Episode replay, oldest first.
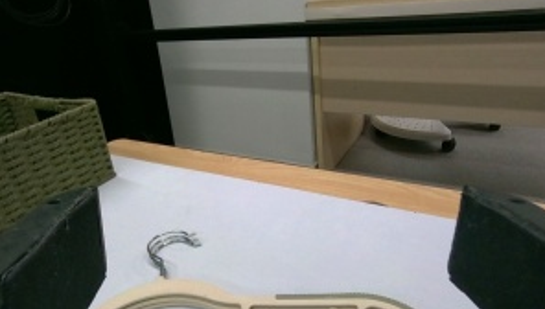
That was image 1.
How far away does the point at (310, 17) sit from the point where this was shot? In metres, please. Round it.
1.5
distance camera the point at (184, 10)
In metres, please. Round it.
1.6
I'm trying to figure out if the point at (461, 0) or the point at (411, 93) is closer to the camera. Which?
point at (461, 0)
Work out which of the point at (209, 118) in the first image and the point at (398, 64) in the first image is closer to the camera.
point at (398, 64) in the first image
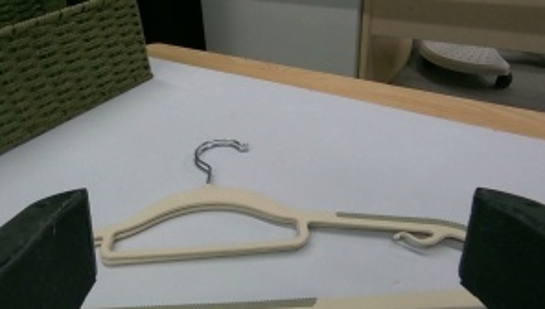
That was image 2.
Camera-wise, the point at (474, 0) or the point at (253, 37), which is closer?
point at (474, 0)
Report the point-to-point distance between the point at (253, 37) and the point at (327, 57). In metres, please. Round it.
0.4
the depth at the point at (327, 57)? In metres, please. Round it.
1.6
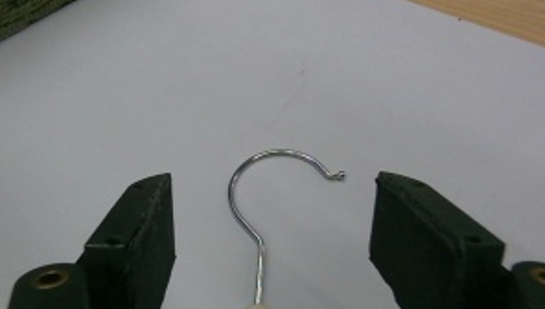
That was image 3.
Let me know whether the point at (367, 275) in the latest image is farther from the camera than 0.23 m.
no
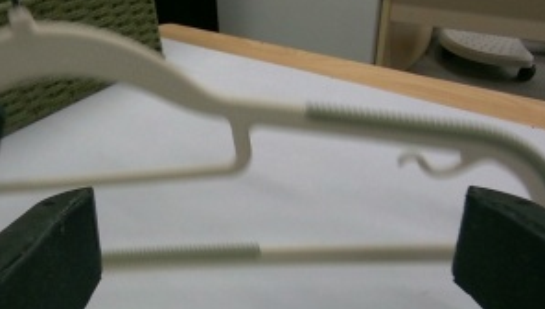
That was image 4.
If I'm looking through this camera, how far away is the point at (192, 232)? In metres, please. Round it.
0.3
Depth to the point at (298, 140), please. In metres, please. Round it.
0.4
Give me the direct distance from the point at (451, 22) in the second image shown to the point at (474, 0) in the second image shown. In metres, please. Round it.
0.1
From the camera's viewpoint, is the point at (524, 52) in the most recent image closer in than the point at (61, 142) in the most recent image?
no
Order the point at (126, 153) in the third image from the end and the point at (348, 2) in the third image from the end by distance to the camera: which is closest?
point at (126, 153) in the third image from the end
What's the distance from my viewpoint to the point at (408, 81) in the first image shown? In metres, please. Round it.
1.4
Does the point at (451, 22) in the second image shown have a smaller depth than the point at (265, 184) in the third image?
no
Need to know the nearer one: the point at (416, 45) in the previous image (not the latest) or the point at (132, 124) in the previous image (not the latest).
point at (132, 124) in the previous image (not the latest)
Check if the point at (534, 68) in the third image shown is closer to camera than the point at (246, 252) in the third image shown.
no
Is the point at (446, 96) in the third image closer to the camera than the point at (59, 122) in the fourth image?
yes
